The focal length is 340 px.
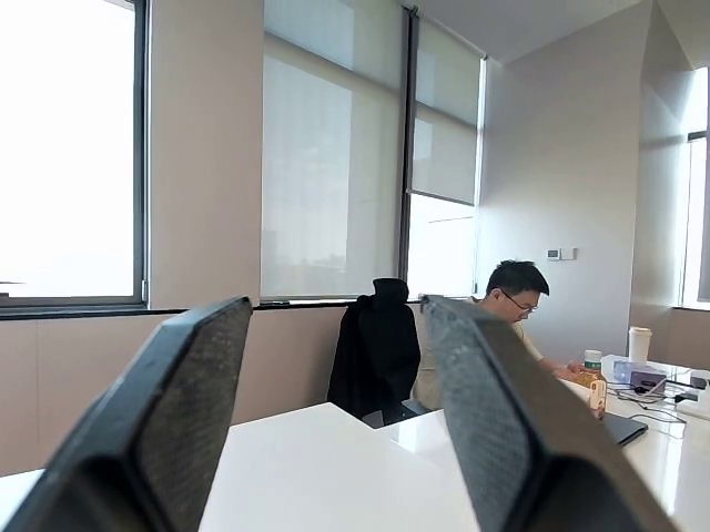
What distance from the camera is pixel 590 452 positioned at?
0.050 meters

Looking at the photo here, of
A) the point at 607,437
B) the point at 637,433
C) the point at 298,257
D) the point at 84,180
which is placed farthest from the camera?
the point at 298,257

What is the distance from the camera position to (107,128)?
1.205 metres

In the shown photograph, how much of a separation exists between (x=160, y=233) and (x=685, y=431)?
5.611ft

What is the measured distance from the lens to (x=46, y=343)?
105.1 cm

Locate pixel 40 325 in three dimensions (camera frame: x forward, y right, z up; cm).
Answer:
(104.4, -96.2, -12.7)

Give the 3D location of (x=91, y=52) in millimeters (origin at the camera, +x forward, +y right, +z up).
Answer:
(1167, -906, 816)

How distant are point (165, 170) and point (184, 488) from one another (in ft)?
4.697

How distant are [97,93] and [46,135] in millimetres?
229

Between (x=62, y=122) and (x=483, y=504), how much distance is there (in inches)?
61.94

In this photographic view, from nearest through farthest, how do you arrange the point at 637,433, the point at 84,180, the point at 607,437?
the point at 607,437
the point at 637,433
the point at 84,180

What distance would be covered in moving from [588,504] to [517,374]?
21 millimetres

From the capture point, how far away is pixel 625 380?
1211 mm

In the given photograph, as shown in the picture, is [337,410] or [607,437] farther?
[337,410]

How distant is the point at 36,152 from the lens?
1.092 meters

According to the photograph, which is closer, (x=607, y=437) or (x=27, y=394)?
(x=607, y=437)

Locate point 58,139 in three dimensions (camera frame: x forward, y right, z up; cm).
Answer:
(112.6, -98.1, 49.1)

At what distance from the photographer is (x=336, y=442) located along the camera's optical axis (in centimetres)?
76.9

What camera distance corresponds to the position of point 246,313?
0.321ft

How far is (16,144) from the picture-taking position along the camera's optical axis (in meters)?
1.061

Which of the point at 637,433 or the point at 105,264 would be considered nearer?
the point at 637,433

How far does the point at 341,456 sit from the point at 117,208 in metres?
1.167

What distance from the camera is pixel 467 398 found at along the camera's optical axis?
75 mm
